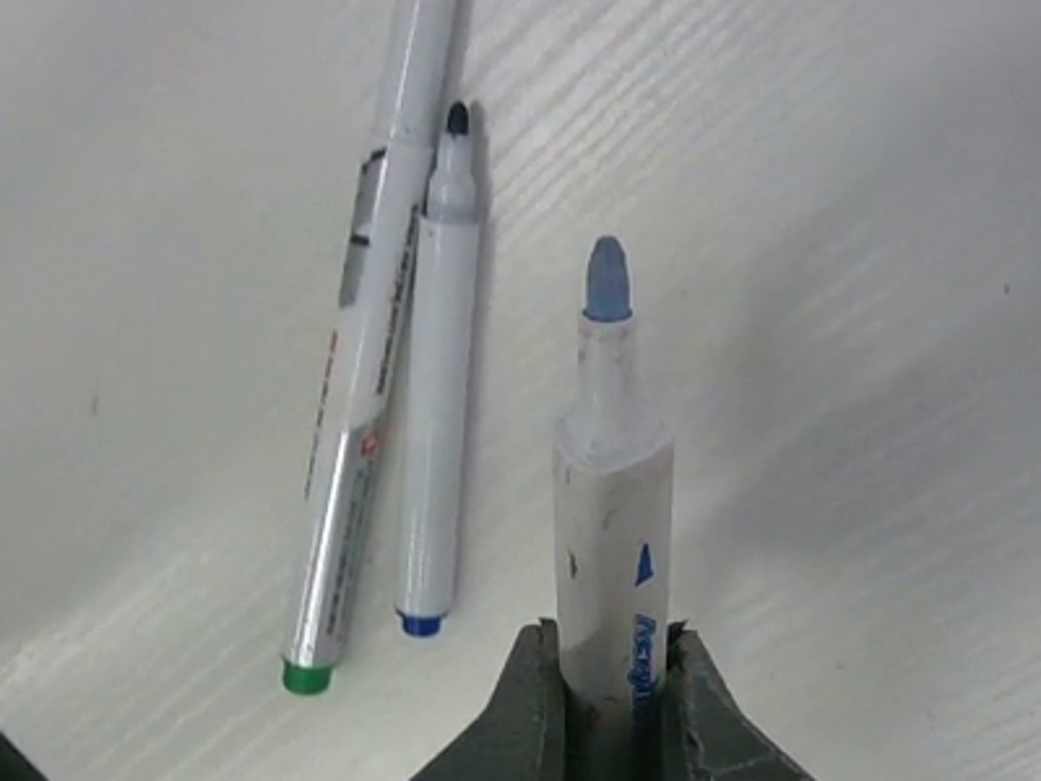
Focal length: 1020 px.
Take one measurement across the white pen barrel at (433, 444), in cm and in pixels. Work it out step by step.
Physical span ≈ 7.0 cm
Edges: (420, 634), (449, 224)
Apparent span = √((449 − 420)² + (634 − 224)²) = 411 px
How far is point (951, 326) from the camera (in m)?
0.149
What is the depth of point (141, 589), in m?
0.194
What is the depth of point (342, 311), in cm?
15.9
